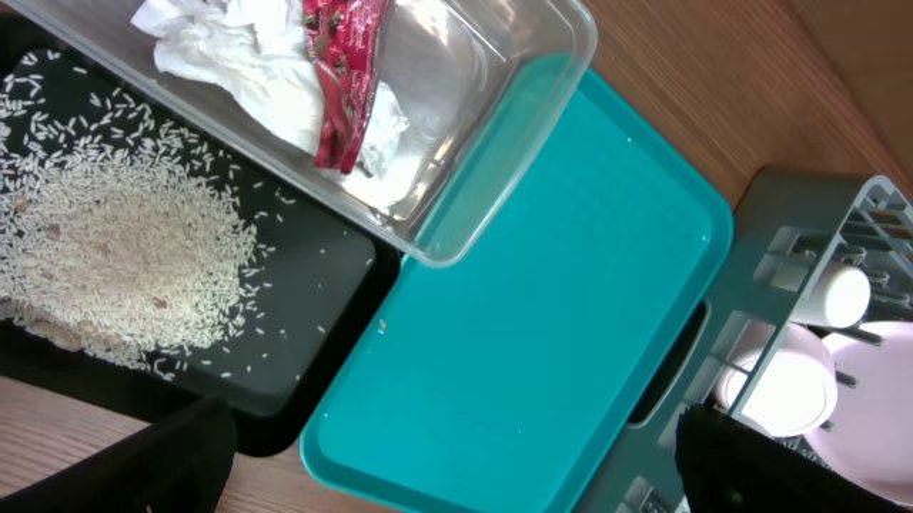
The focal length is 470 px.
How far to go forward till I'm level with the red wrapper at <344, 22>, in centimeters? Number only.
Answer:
24.9
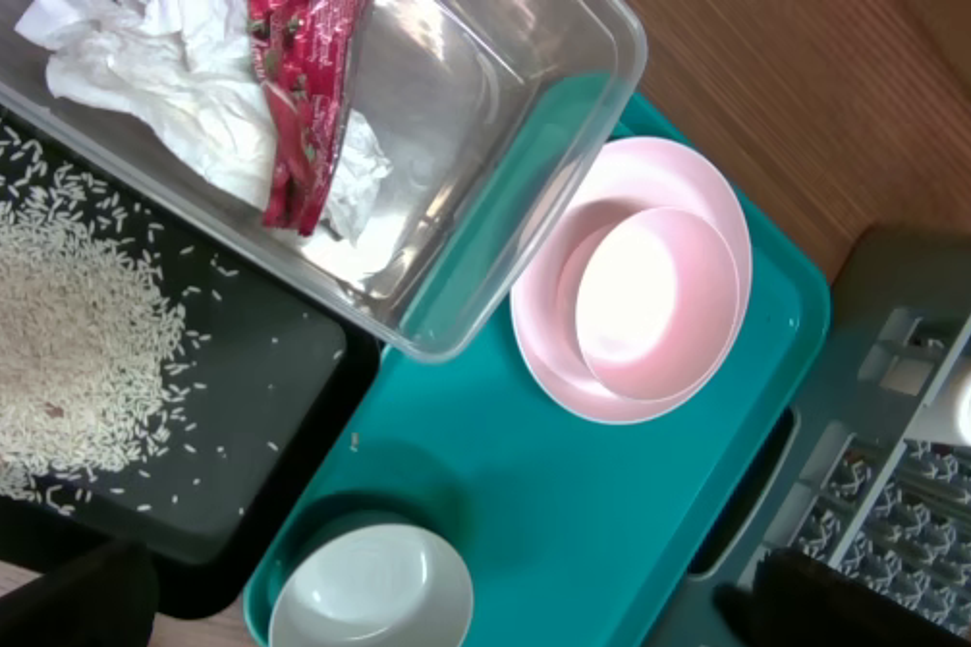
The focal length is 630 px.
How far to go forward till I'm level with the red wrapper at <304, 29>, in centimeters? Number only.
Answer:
24.9
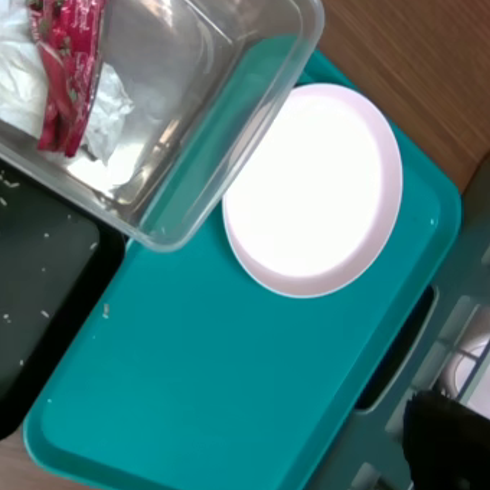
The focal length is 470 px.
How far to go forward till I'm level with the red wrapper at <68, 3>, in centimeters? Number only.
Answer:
24.8
